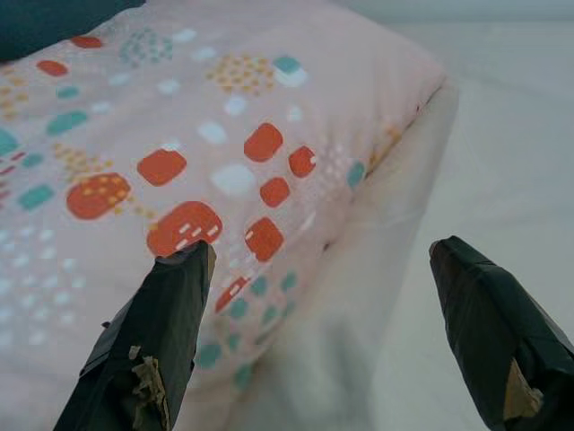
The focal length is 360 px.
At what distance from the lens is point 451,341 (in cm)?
9.2

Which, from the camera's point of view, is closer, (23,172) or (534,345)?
(534,345)

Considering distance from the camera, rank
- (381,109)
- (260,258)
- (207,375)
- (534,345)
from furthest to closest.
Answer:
(381,109) → (260,258) → (207,375) → (534,345)

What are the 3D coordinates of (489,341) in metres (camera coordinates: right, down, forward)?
(0.042, 0.026, 0.075)

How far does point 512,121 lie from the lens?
1.483ft

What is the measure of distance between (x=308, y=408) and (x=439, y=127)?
0.35 meters

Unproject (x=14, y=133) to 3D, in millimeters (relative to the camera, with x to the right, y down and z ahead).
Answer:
(-181, -53, 248)

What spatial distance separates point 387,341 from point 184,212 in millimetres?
174

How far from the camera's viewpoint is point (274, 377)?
28.4 centimetres

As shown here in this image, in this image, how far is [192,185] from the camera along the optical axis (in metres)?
0.25

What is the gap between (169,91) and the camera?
291 mm

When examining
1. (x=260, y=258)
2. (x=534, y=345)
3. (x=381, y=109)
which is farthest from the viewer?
(x=381, y=109)

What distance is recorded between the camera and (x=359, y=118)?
1.127ft

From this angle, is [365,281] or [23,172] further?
[365,281]

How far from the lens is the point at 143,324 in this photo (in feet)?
0.23

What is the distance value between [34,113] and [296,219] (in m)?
0.20

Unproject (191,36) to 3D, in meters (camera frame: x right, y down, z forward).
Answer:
(-0.087, -0.164, 0.345)

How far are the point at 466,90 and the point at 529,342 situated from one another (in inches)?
20.86

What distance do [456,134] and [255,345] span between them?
346 mm

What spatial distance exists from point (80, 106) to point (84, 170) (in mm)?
66

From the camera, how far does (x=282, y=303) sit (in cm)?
28.3

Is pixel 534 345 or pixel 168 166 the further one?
pixel 168 166

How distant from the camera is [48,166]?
0.23 meters
